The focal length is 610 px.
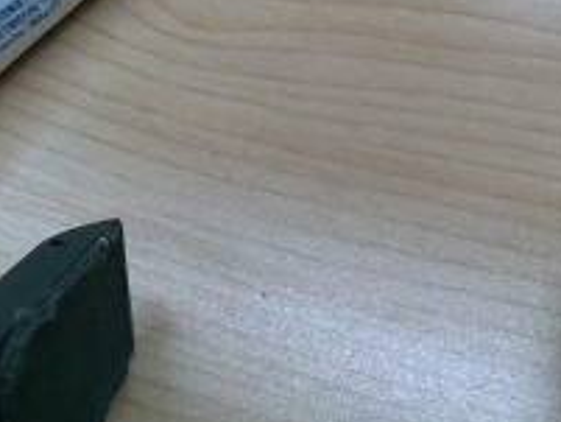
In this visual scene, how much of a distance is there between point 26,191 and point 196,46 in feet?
0.157

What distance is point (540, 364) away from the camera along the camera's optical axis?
0.324 feet

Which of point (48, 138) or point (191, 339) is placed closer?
point (191, 339)

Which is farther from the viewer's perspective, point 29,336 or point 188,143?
point 188,143

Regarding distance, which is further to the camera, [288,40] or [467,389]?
[288,40]

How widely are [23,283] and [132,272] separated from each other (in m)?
0.039

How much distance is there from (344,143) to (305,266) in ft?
0.092

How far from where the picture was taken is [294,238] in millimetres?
113

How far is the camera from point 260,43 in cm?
13.6

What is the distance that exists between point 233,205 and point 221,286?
0.017 meters

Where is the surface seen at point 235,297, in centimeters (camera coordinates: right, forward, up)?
(-0.8, 10.8, -1.5)

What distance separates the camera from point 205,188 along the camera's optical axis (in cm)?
11.9

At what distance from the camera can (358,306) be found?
4.17 inches

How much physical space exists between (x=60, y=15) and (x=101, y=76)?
0.016m

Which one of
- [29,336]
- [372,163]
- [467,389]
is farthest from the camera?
[372,163]

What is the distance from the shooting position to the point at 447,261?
0.357ft

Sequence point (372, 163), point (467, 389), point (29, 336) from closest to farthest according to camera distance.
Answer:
1. point (29, 336)
2. point (467, 389)
3. point (372, 163)

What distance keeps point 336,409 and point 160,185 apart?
54 millimetres

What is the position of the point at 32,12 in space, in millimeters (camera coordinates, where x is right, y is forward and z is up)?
(-51, 127, 40)

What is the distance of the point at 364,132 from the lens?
12.3cm

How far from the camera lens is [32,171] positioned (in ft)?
0.405

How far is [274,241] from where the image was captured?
0.113 metres

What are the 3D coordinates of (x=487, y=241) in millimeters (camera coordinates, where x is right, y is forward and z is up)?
(38, 110, -6)
